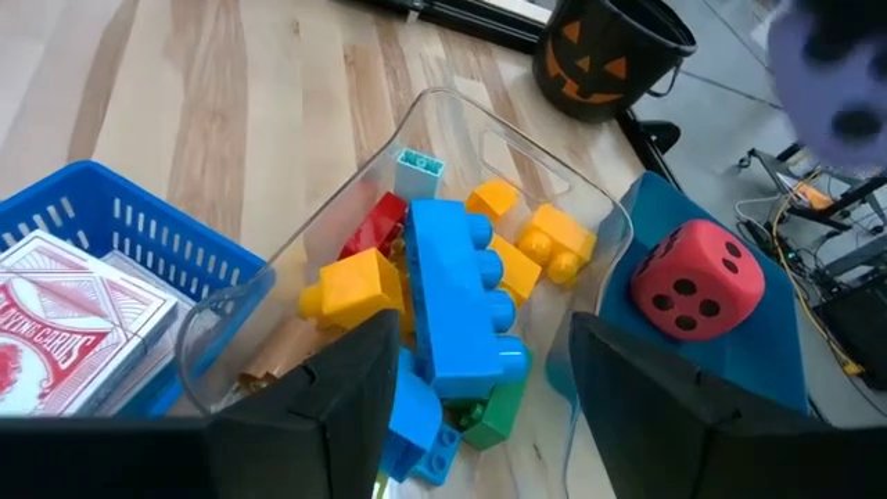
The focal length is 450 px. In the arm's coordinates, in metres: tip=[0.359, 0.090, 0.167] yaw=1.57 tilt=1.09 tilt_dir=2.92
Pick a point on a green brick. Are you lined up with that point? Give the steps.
Green brick: at (488, 415)
Spot straight below the gripper: (332, 485)
Offset right in the image ≈ 0.079 m
Offset up in the image ≈ 0.038 m
Image right, in the arm's axes = (cos(yaw), sin(yaw)) = (cos(1.57), sin(1.57)) = (0.001, 1.000)
Image up, in the arm's axes = (-sin(yaw), cos(yaw)) = (-1.000, 0.001)
Move = offset right * image right + offset up * image up = 0.079 * (0.001, 1.000) + 0.038 * (-1.000, 0.001) = (-0.038, 0.079) m
Target = tip + move = (0.359, 0.090) + (-0.038, 0.079) = (0.321, 0.169) m
Length of the move = sqrt((-0.038)^2 + 0.079^2) = 0.088 m
Lined up (within 0.02 m)? 0.088 >= 0.02, so no
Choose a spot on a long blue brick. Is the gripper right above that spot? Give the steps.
Long blue brick: at (456, 294)
Spot straight below the gripper: (332, 485)
Offset right in the image ≈ 0.045 m
Offset up in the image ≈ 0.094 m
Image right, in the arm's axes = (cos(yaw), sin(yaw)) = (cos(1.57), sin(1.57)) = (0.001, 1.000)
Image up, in the arm's axes = (-sin(yaw), cos(yaw)) = (-1.000, 0.001)
Move = offset right * image right + offset up * image up = 0.045 * (0.001, 1.000) + 0.094 * (-1.000, 0.001) = (-0.094, 0.045) m
Target = tip + move = (0.359, 0.090) + (-0.094, 0.045) = (0.265, 0.135) m
Length of the move = sqrt((-0.094)^2 + 0.045^2) = 0.104 m
Lined up (within 0.02 m)? 0.104 >= 0.02, so no
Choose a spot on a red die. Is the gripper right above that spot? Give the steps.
Red die: at (696, 282)
Spot straight below the gripper: (332, 485)
Offset right in the image ≈ 0.266 m
Offset up in the image ≈ 0.165 m
Image right, in the arm's axes = (cos(yaw), sin(yaw)) = (cos(1.57), sin(1.57)) = (0.001, 1.000)
Image up, in the arm's axes = (-sin(yaw), cos(yaw)) = (-1.000, 0.001)
Move = offset right * image right + offset up * image up = 0.266 * (0.001, 1.000) + 0.165 * (-1.000, 0.001) = (-0.165, 0.266) m
Target = tip + move = (0.359, 0.090) + (-0.165, 0.266) = (0.194, 0.356) m
Length of the move = sqrt((-0.165)^2 + 0.266^2) = 0.313 m
Lined up (within 0.02 m)? 0.313 >= 0.02, so no
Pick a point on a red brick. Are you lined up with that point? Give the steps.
Red brick: at (372, 225)
Spot straight below the gripper: (332, 485)
Offset right in the image ≈ -0.006 m (as if seen from straight overhead; perspective puts the point's pixel right of the landing spot)
Offset up in the image ≈ 0.149 m
Image right, in the arm's axes = (cos(yaw), sin(yaw)) = (cos(1.57), sin(1.57)) = (0.001, 1.000)
Image up, in the arm's axes = (-sin(yaw), cos(yaw)) = (-1.000, 0.001)
Move = offset right * image right + offset up * image up = -0.006 * (0.001, 1.000) + 0.149 * (-1.000, 0.001) = (-0.149, -0.006) m
Target = tip + move = (0.359, 0.090) + (-0.149, -0.006) = (0.210, 0.084) m
Length of the move = sqrt((-0.149)^2 + (-0.006)^2) = 0.149 m
Lined up (within 0.02 m)? 0.149 >= 0.02, so no
